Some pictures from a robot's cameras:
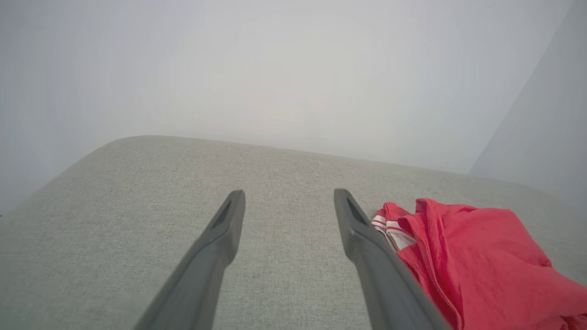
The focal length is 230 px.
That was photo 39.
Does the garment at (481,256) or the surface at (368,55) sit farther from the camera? surface at (368,55)
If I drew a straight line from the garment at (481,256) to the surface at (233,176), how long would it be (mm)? 318
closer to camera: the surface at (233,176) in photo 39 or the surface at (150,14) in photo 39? surface at (233,176) in photo 39
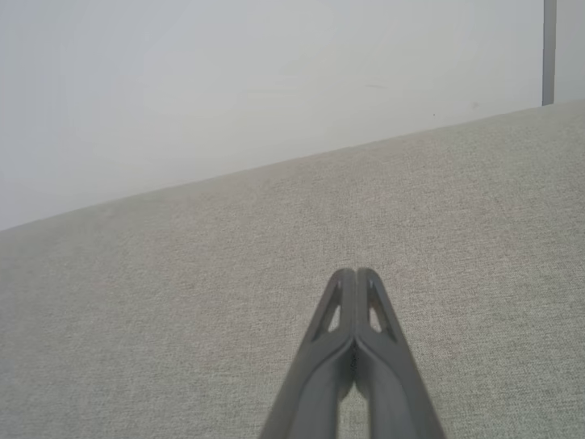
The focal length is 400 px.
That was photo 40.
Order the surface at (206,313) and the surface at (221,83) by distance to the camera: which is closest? surface at (206,313)
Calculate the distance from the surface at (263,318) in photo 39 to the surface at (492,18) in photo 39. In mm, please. 782
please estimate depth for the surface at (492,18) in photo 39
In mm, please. 523
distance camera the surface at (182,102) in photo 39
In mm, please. 601
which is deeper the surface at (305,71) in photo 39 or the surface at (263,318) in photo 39 surface at (305,71) in photo 39
